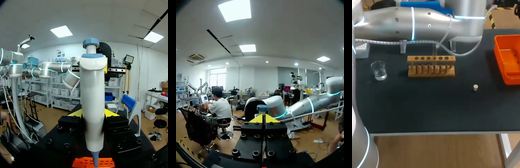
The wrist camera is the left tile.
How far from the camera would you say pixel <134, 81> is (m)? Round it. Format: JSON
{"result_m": 2.4}
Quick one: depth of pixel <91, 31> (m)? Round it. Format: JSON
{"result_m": 2.0}
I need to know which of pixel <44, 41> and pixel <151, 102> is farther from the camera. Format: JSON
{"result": "pixel <44, 41>"}
